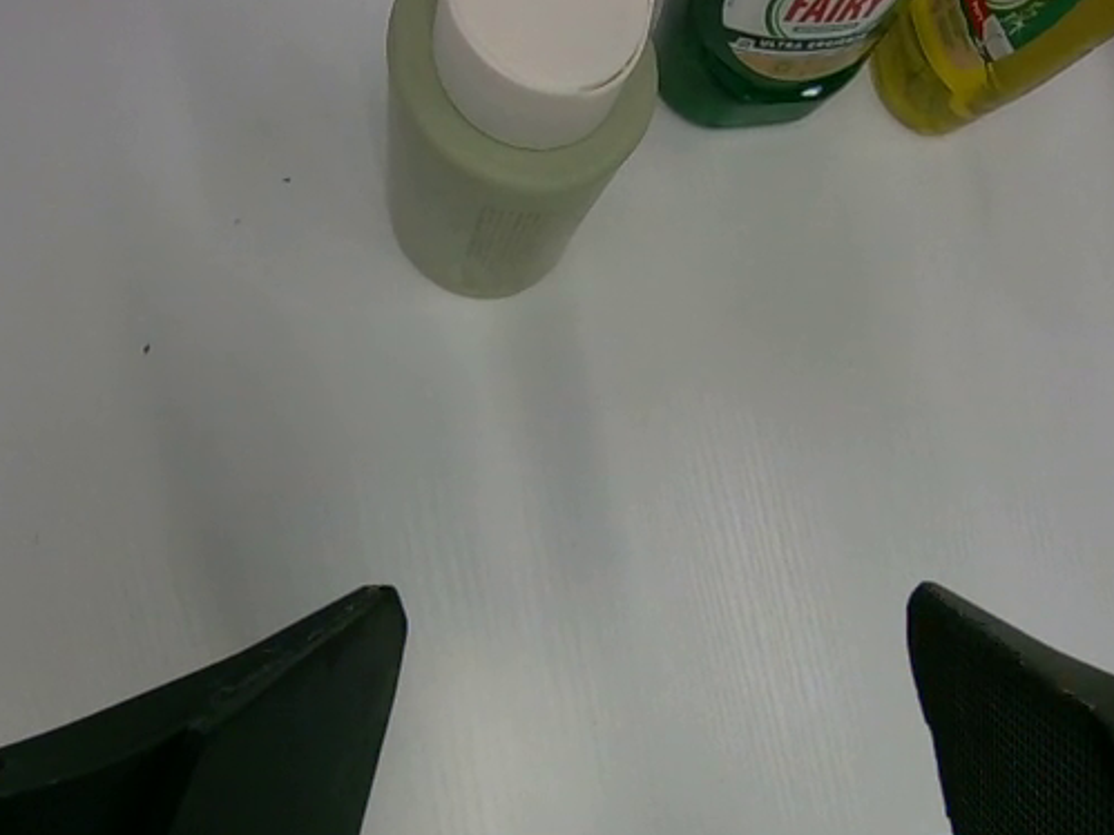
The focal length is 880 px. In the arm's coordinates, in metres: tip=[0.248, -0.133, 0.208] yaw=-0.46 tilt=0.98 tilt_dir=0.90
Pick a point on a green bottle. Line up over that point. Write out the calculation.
Green bottle: at (760, 36)
Going straight down, the gripper lands at: (506, 582)
Gap right in the picture ≈ 0.076 m
Gap up in the picture ≈ 0.188 m
Picture right, in the arm's axes = (cos(yaw), sin(yaw)) = (cos(-0.46), sin(-0.46)) = (0.896, -0.444)
Picture up, in the arm's axes = (-sin(yaw), cos(yaw)) = (0.444, 0.896)
Move = gap right × picture right + gap up × picture up = 0.076 × (0.896, -0.444) + 0.188 × (0.444, 0.896) = (0.152, 0.135) m
New position = tip + move = (0.248, -0.133) + (0.152, 0.135) = (0.400, 0.002) m
Length of the move = √(0.152² + 0.135²) = 0.203 m
Lined up before the move (within 0.02 m)? 0.203 ≥ 0.02, so no
